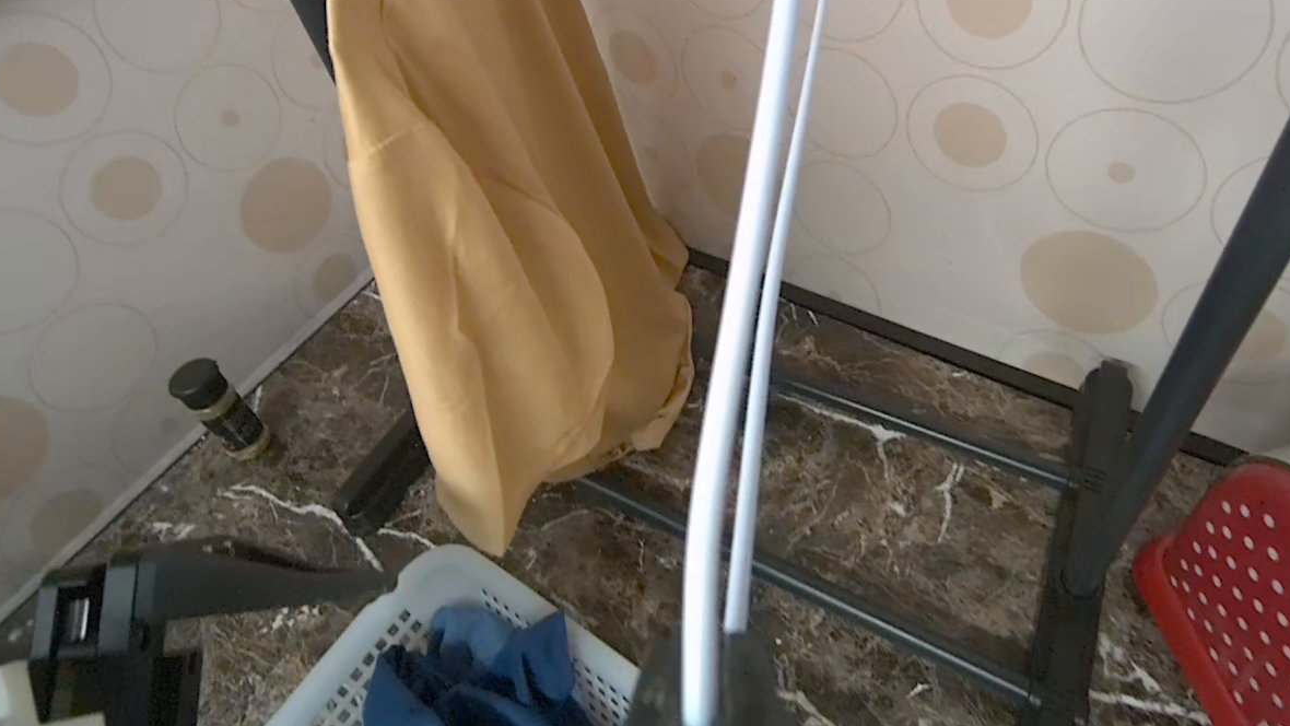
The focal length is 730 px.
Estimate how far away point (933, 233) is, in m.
0.672
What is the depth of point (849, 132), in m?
0.652
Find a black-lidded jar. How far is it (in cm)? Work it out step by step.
Pixel: (200, 384)
Edges: (181, 365), (264, 450)
Size in the image = √((264 − 181)² + (450 − 365)²) = 119 px
Real size ≈ 11.0 cm
Depth = focal length × real size / size in the image = 730 × 11.0 / 119 = 67.5 cm
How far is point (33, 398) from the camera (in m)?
0.675
